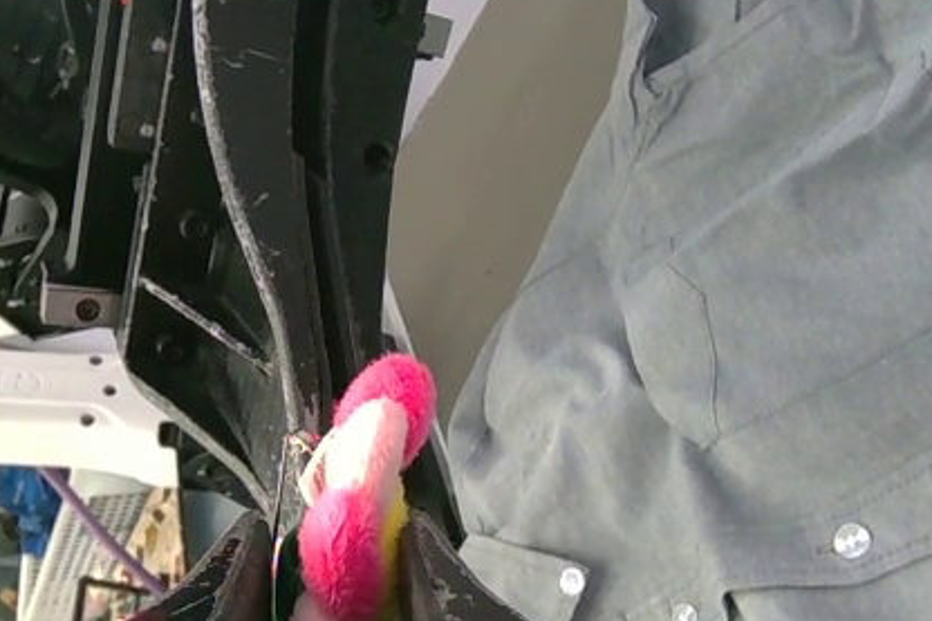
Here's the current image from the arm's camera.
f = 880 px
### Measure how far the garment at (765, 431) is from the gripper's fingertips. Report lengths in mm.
About 225 mm.

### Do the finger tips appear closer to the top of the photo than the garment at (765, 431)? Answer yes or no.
No.

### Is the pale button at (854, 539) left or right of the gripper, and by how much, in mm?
Right by 167 mm.

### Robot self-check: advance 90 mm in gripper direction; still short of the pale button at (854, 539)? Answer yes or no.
No.

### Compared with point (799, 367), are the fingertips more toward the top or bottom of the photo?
Bottom.

